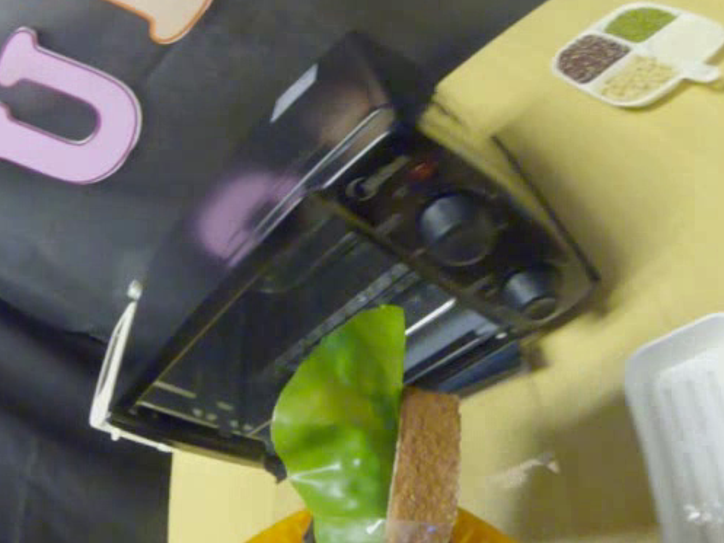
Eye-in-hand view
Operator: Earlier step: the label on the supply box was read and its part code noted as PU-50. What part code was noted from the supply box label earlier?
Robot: The part code noted was PU-50.
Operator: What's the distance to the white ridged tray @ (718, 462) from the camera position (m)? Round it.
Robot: 0.17m
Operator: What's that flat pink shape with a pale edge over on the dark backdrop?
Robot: A letter U
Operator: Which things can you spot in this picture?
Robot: There's a black toaster oven, a green leaf and a brown bread-like piece at the gripper, a divided white dish of small grains or beans, a white ridged tray, and a pink letter U.
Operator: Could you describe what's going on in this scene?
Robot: A black toaster oven with round knobs sits on a yellow surface, with a dark backdrop carrying colored letter shapes behind it. In front of it, orange gripper fingers are at a green leaf and a brown bread-like piece. A divided white dish of grains or beans and a white ridged tray lie off to the right.
